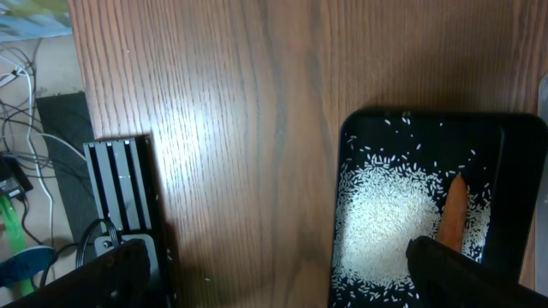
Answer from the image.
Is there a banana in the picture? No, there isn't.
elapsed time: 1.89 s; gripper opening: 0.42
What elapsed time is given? The elapsed time is 1.89 s.
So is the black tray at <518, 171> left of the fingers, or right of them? Right, I think.
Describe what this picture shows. A brown wood-grain table seen from above holds a black tray with white rice-like grains and an orange-brown elongated object, with a black slotted fixture and some cables on the left.
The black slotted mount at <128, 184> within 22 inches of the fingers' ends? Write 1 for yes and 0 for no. 1
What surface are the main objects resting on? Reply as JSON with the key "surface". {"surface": "brown wood-grain tabletop"}
